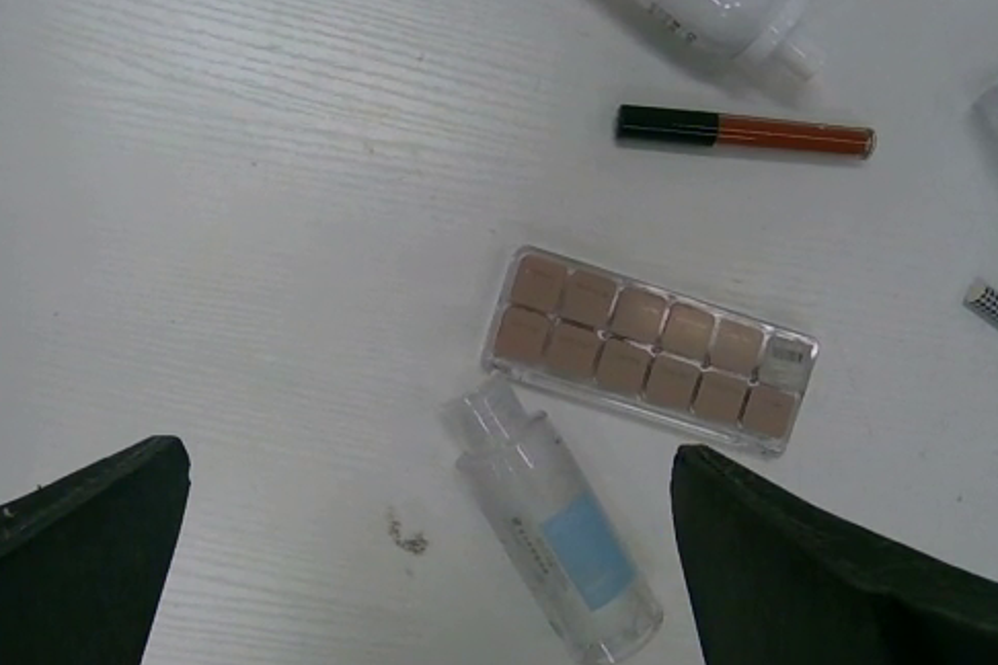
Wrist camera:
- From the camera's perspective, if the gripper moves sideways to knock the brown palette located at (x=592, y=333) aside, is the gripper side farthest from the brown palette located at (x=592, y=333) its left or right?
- left
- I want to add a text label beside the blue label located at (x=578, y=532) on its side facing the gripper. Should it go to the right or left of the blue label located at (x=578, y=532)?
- left
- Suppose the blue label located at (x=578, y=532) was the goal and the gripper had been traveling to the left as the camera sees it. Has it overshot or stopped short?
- overshot
